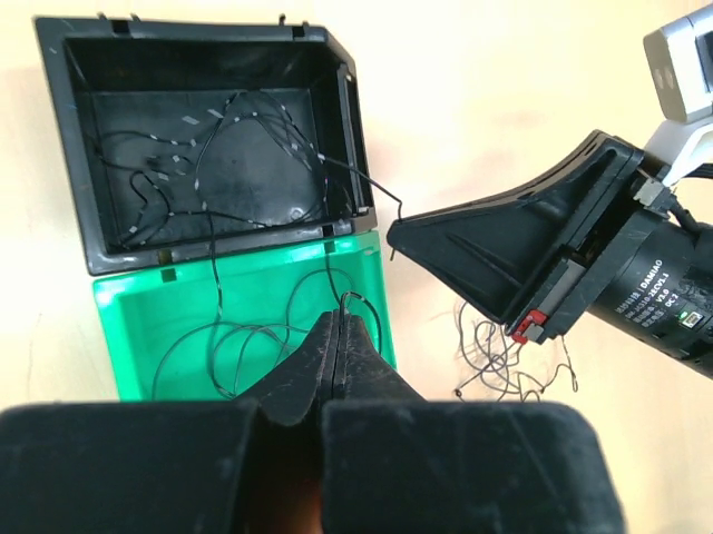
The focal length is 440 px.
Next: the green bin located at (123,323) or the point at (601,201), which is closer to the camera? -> The closer one is the point at (601,201).
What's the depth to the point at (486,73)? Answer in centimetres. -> The point at (486,73) sits about 39 centimetres away.
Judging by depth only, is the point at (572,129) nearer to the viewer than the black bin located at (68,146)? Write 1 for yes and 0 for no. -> 0
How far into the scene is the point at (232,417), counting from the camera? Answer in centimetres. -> That's 3 centimetres.
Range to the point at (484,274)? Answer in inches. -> Roughly 9 inches.
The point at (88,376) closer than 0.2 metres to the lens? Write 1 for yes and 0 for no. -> 0
